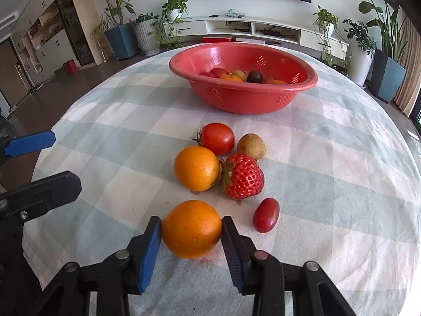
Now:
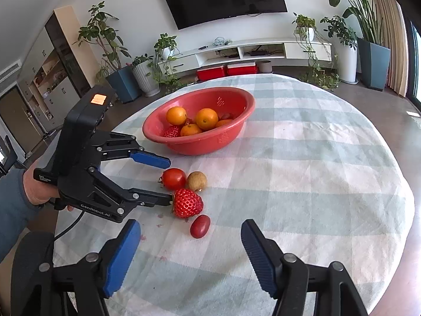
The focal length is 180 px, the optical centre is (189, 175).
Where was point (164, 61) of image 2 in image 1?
[170, 22]
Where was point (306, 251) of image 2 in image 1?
[370, 253]
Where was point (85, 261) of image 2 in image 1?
on the gripper
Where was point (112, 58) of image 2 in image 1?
[115, 13]
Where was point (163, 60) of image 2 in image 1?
[169, 21]
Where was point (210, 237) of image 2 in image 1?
[276, 229]
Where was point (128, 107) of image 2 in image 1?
[124, 63]
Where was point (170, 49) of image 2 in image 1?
[179, 11]
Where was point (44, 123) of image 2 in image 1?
[33, 76]
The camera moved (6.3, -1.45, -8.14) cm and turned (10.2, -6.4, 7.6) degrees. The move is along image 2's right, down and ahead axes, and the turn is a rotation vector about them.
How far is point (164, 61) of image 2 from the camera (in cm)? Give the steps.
Same point in image 1: (170, 22)
Lens distortion: too large to triangulate
Estimated depth ≈ 185.5 cm
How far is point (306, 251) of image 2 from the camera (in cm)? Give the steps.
Same point in image 1: (370, 253)
Lens distortion: too large to triangulate
Estimated depth ≈ 13.7 cm
